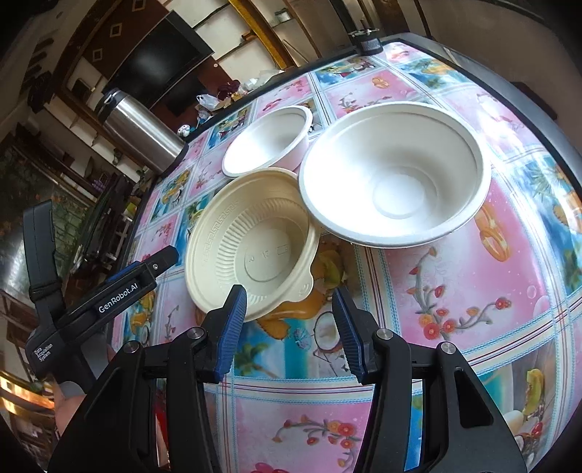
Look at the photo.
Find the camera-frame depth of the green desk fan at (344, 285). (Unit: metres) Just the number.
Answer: Can't see any green desk fan
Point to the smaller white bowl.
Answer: (269, 140)
